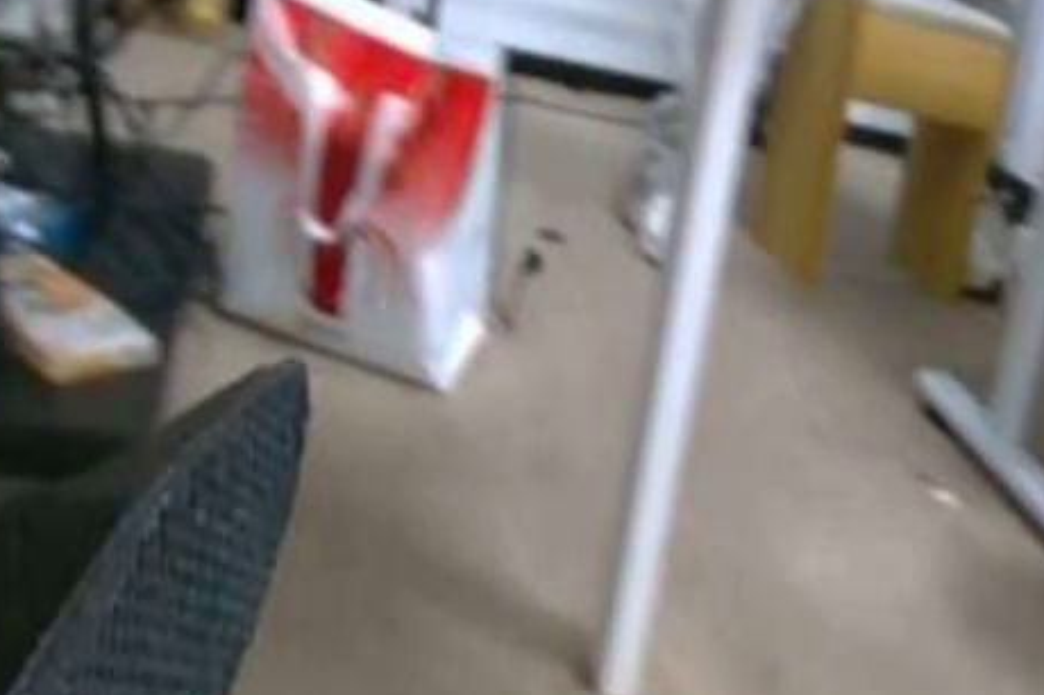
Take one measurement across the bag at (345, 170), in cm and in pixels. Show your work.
Real size ≈ 30.5 cm
Opposite edges: (234, 159), (498, 187)
Size in pixels = √((498 − 234)² + (187 − 159)²) = 265 px
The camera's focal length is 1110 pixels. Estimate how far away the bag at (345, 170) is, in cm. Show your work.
Depth = focal length × real size ÷ size in pixels = 1110 × 30.5 ÷ 265 = 127.8 cm
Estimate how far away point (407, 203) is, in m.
1.248
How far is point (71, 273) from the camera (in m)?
1.104
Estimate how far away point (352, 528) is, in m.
1.030
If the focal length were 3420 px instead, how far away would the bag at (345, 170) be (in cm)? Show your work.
Depth = focal length × real size ÷ size in pixels = 3420 × 30.5 ÷ 265 = 393.6 cm
